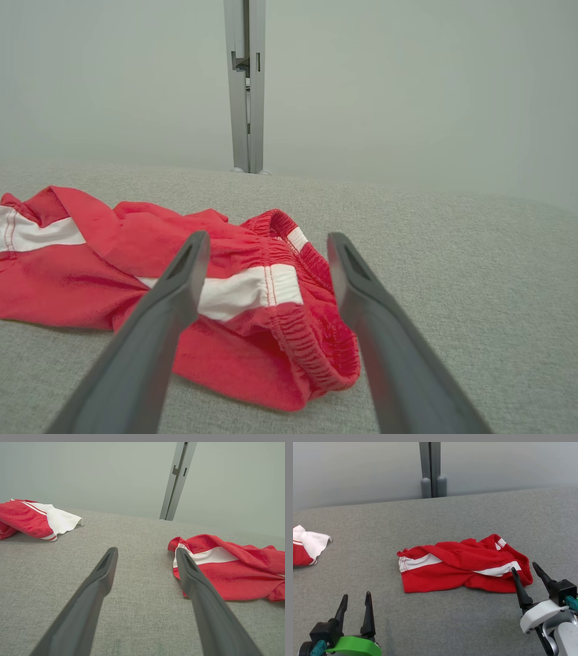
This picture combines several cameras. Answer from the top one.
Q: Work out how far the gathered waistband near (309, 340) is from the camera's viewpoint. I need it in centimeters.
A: 14.8
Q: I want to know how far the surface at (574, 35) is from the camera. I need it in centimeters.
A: 56.3
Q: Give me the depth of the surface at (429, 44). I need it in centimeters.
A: 58.8
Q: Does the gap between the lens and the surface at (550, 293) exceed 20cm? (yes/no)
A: Yes.
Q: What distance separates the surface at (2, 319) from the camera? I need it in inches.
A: 7.8
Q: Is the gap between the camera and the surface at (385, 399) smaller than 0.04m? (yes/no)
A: No.
